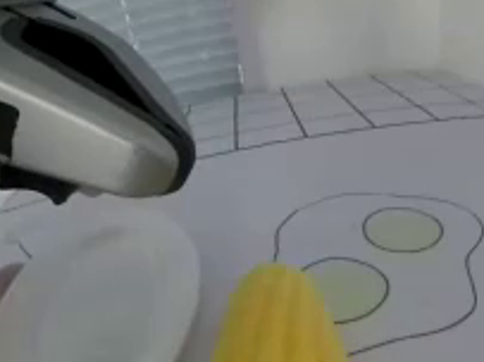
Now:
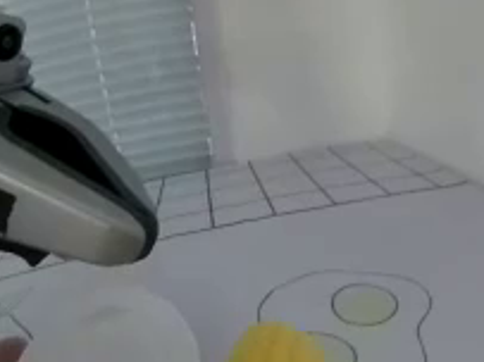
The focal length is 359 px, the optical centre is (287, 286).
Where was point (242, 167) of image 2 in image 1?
[273, 94]
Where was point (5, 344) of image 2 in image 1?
[7, 269]
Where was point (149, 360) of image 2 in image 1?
[147, 283]
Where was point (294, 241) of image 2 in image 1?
[325, 163]
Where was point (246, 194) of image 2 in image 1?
[276, 117]
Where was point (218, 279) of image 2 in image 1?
[236, 201]
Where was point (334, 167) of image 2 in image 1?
[376, 94]
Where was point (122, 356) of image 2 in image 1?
[120, 278]
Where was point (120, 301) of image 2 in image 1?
[124, 221]
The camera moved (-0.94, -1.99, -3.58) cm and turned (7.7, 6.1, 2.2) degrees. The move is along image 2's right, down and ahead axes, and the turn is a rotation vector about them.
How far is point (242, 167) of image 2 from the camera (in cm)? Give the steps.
In image 1: (273, 94)
Lens distortion: too large to triangulate
Depth by eye: about 52.9 cm
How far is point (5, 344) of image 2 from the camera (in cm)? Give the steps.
In image 1: (7, 269)
Lens distortion: too large to triangulate
Depth by eye: about 24.8 cm
